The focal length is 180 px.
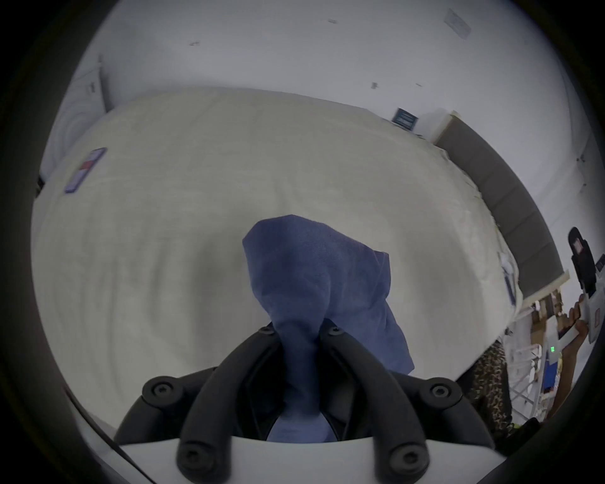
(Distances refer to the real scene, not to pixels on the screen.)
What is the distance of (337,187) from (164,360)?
1.268ft

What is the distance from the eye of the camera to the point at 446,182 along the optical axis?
0.560m

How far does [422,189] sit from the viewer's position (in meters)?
0.454

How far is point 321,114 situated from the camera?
56.0 cm

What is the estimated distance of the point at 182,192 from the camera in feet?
0.790

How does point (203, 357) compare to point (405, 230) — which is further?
point (405, 230)

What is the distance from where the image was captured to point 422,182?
0.478m

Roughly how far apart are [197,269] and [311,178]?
0.825 ft

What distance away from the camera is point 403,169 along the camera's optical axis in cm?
47.7

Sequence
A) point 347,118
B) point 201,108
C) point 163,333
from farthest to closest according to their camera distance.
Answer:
point 347,118 > point 201,108 > point 163,333

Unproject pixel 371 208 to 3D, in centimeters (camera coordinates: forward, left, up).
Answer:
(33.6, -13.6, 6.9)

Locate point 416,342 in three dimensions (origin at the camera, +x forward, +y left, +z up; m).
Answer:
(0.221, -0.183, -0.162)

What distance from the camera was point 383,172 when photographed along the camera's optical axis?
42.7cm

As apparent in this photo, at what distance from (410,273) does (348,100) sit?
3.314 ft

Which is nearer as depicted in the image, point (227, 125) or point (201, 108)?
point (227, 125)

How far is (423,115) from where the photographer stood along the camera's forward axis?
82.9 cm

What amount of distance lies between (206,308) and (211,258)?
6.3 centimetres

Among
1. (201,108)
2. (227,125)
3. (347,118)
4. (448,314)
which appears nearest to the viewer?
(448,314)

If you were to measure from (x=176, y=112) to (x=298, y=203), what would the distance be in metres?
0.541

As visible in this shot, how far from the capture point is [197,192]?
0.813 feet

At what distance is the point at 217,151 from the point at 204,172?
0.226 feet

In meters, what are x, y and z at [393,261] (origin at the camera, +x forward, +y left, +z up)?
(0.287, -0.157, -0.032)

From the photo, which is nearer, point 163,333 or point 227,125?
point 163,333
